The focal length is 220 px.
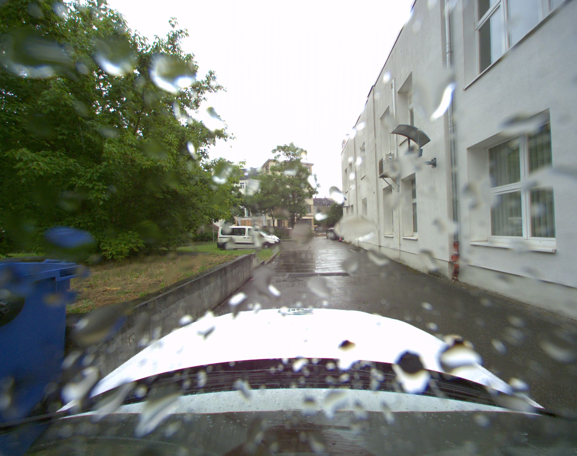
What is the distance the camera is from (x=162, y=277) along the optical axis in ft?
12.2

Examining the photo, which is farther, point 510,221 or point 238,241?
point 238,241

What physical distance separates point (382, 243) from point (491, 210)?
564cm

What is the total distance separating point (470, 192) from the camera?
528 centimetres

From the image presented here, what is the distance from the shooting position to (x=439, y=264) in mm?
6277

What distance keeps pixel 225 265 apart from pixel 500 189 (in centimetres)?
642

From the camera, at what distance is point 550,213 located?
3.47 m

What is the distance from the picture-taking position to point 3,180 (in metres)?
4.75

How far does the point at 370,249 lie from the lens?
13.0m

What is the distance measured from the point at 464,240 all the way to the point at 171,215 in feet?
26.7

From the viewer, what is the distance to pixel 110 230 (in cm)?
557

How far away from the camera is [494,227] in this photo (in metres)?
5.28

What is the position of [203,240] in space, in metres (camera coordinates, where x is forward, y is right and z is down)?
(30.57, -12.66, 1.86)

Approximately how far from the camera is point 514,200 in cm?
474

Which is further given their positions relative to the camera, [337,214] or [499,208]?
[337,214]

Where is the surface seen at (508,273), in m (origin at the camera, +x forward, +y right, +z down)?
(4.30, 4.30, 0.93)

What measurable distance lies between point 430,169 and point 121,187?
834 centimetres

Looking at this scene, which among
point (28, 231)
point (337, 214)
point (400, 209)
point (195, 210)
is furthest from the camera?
point (337, 214)

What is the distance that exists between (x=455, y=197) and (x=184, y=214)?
765 cm

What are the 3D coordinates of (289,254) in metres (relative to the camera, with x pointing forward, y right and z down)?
(13.32, -0.20, 1.68)

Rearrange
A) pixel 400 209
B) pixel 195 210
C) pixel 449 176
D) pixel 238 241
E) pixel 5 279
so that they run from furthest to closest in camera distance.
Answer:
pixel 238 241 > pixel 400 209 > pixel 195 210 > pixel 449 176 > pixel 5 279

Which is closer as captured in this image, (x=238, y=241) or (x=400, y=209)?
(x=400, y=209)

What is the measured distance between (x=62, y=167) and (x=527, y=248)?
28.1 feet
